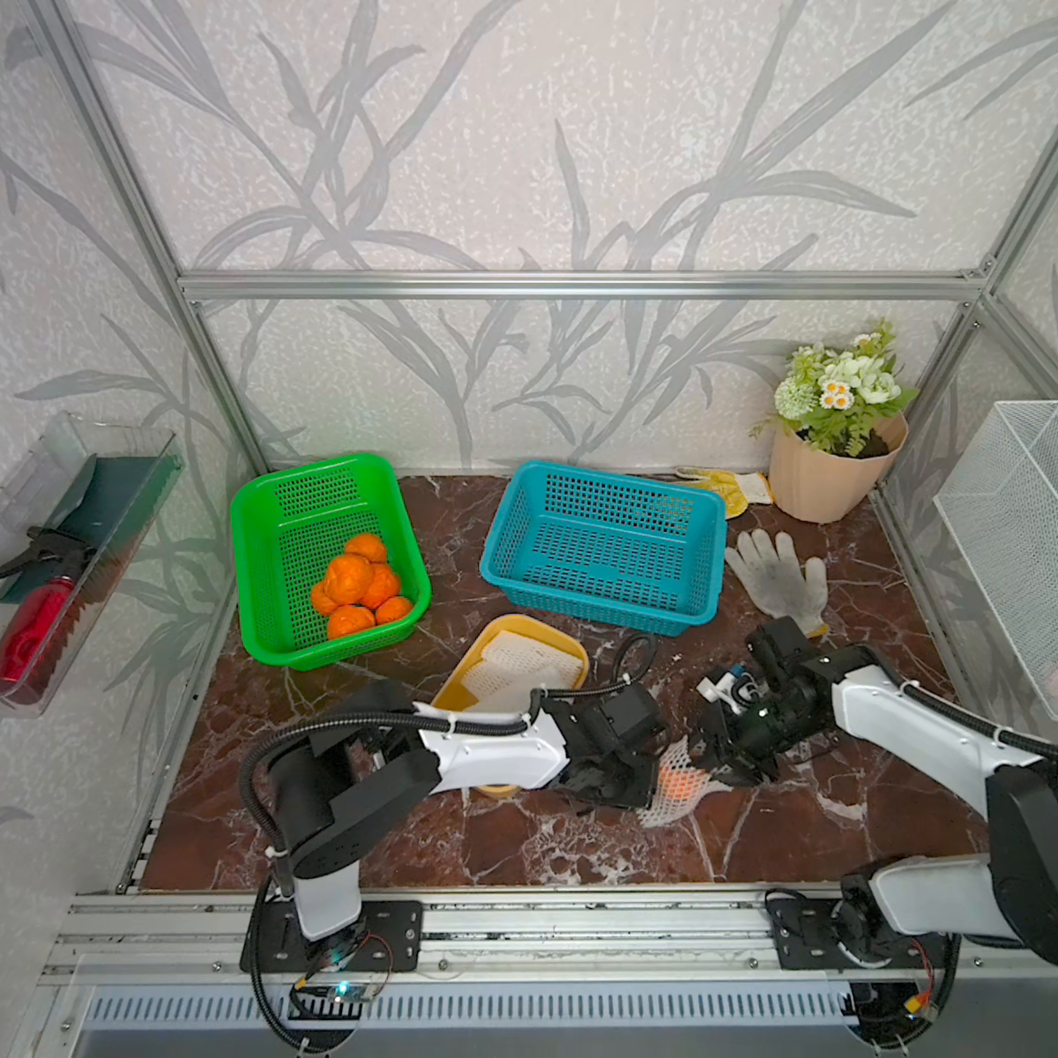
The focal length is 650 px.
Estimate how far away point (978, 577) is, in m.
0.833
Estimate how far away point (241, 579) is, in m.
0.972
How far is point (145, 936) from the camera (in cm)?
76.1
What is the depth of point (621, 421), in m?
1.186
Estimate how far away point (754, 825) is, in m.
0.838
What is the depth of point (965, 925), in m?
0.541
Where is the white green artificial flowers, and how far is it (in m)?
(844, 399), 0.883 m
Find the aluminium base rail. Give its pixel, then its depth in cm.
(694, 972), 73.7 cm
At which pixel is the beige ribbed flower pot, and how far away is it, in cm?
(811, 482), 107.5 cm
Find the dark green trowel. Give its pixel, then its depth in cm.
(126, 496), 70.0 cm
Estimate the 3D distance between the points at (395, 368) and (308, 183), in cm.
30.3
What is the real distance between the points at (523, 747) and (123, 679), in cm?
63.0
